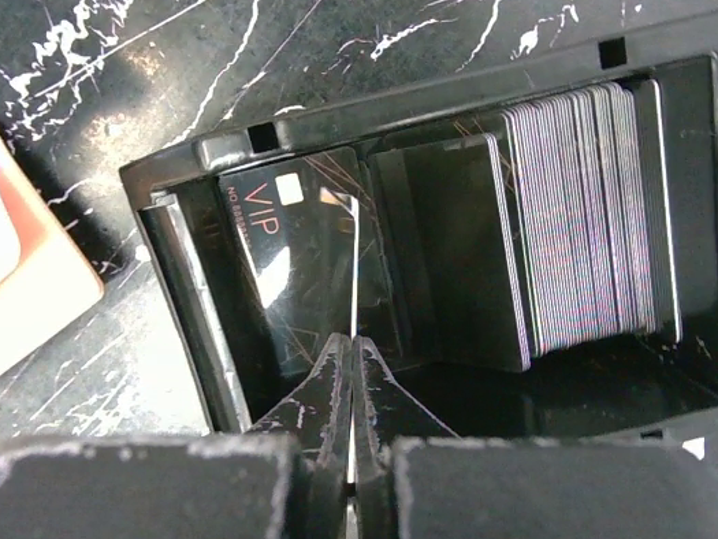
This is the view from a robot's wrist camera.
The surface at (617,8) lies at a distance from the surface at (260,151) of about 0.158 m.
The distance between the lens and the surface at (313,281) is 0.221 m.
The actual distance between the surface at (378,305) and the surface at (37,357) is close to 0.147 m.
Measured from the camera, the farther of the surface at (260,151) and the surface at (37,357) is the surface at (37,357).
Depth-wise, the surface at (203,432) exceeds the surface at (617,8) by 0.033 m.
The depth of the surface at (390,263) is 0.221 m.
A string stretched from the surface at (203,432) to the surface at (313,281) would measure 0.087 m.
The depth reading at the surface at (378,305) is 0.223 m.
